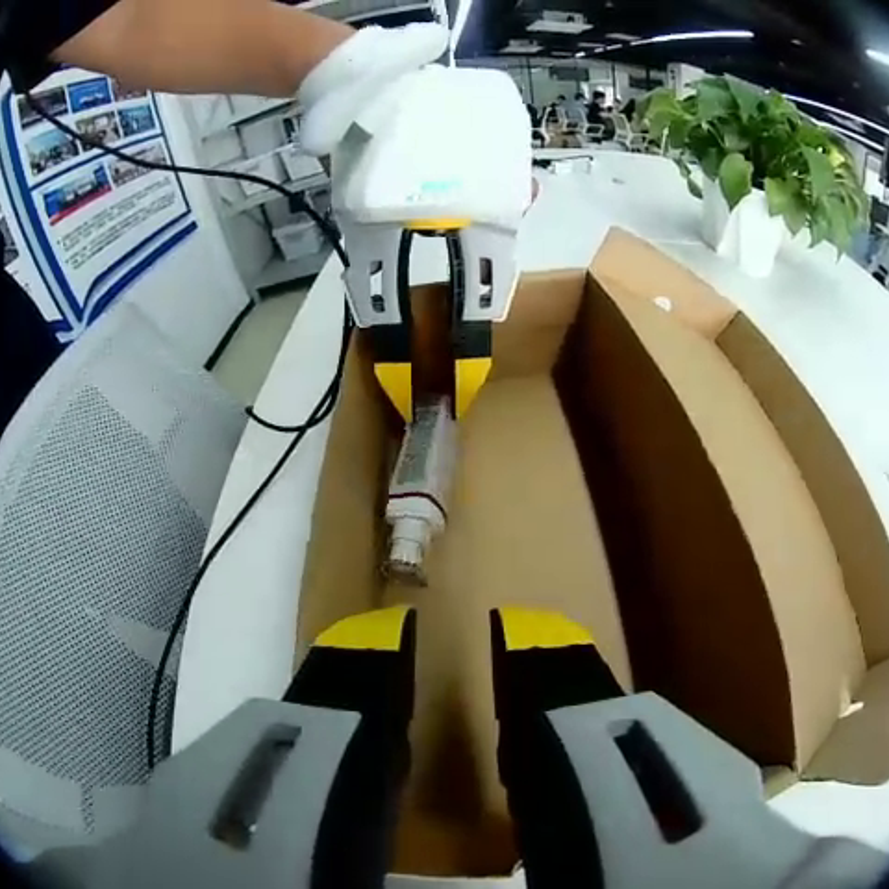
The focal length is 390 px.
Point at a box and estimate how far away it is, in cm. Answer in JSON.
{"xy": [656, 489], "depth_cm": 17.0}
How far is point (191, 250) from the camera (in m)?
1.556
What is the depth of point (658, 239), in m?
0.482
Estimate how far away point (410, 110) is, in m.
0.088
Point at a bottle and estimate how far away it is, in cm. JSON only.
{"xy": [425, 463], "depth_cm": 20.9}
